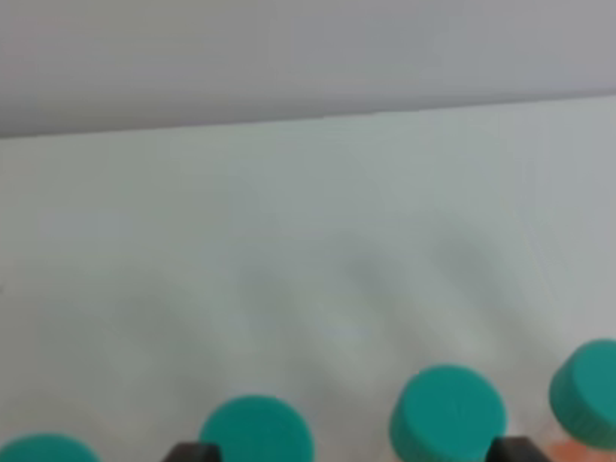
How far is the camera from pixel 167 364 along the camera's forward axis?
282 mm

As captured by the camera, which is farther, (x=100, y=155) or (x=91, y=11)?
(x=100, y=155)

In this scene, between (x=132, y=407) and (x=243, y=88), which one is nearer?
(x=132, y=407)

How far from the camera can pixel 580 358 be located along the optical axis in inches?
6.86

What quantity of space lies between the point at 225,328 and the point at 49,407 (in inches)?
2.35

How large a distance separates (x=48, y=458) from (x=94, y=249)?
0.545ft

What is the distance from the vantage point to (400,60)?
14.14 inches

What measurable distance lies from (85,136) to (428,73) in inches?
5.38

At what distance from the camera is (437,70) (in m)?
0.369

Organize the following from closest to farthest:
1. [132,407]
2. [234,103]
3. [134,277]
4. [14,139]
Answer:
[132,407]
[134,277]
[14,139]
[234,103]

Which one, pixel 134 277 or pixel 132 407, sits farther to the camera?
pixel 134 277

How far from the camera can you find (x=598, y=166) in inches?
14.82

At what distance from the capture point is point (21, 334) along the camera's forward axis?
0.279 meters

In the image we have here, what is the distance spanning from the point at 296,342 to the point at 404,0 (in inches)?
5.25

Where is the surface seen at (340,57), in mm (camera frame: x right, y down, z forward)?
(13, -66, 350)

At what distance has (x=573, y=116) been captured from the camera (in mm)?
393

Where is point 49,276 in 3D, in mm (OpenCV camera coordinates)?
(-83, 15, 295)

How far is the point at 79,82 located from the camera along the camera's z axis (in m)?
0.328

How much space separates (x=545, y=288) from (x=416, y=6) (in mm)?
114

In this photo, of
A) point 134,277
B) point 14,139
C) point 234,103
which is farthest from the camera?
point 234,103

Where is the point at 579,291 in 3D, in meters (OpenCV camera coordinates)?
(0.100, 0.022, 0.331)

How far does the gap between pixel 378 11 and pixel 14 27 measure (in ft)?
0.415

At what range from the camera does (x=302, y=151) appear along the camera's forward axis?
1.152 feet
